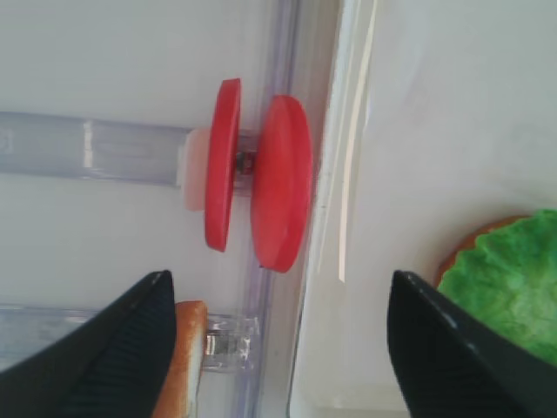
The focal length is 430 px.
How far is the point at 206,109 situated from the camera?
0.242 meters

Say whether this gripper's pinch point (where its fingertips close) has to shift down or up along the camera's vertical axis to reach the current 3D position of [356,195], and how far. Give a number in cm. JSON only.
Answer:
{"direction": "up", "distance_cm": 2.5}

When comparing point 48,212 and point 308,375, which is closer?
point 48,212

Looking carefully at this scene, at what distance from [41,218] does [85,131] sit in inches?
2.27

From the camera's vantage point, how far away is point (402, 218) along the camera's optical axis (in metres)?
0.262

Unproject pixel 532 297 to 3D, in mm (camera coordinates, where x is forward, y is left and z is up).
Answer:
(254, -149, -63)

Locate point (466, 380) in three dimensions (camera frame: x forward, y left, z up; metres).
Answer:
(0.076, -0.033, -0.034)

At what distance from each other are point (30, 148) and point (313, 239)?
0.558ft

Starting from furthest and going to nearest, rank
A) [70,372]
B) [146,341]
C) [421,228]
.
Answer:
[421,228] > [146,341] > [70,372]

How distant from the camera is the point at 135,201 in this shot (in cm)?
25.0

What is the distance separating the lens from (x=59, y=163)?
9.57 inches

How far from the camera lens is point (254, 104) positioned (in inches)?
9.58

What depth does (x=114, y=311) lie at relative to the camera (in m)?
0.092

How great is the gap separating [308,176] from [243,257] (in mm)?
107

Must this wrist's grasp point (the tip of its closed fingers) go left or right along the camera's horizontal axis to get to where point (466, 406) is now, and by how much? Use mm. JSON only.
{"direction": "right", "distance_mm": 32}

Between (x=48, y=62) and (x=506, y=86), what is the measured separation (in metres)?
0.256

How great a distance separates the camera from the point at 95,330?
0.085 metres

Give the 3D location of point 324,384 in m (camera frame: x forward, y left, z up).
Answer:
(0.282, -0.029, -0.128)

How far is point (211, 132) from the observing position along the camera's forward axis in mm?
164

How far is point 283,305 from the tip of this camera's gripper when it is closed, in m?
0.153

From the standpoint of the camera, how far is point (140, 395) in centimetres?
9.5

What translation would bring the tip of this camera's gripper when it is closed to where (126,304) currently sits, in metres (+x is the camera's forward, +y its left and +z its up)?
(-0.026, 0.035, 0.003)

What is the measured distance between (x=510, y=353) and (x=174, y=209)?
0.671 feet

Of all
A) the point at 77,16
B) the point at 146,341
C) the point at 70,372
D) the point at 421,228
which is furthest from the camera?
the point at 421,228

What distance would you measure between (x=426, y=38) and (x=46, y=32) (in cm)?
20.7

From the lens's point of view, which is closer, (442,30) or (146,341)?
(146,341)

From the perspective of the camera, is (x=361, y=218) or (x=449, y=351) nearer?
(x=449, y=351)
